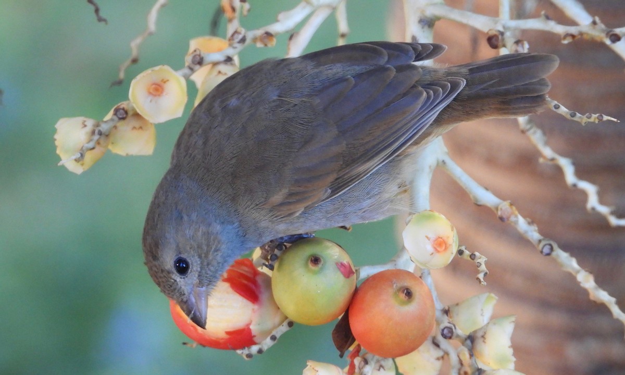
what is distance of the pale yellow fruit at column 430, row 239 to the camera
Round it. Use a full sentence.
Along the camera's viewing axis, the pale yellow fruit at column 430, row 239 is 22 centimeters out.
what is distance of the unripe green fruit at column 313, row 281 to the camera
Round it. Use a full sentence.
Along the camera's viewing axis, the unripe green fruit at column 313, row 281 is 23 centimeters out.
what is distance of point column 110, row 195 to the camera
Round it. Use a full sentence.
Along the camera's viewing axis, point column 110, row 195 is 35 centimeters out.
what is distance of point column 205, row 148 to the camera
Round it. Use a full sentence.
Along the camera's viewing axis, point column 205, row 148 is 28 centimeters out.
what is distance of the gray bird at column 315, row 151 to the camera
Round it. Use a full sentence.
Along the camera's viewing axis, the gray bird at column 315, row 151 is 27 centimeters out.
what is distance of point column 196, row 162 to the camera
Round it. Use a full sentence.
Along the camera's viewing axis, point column 196, row 162 is 28 centimeters out.
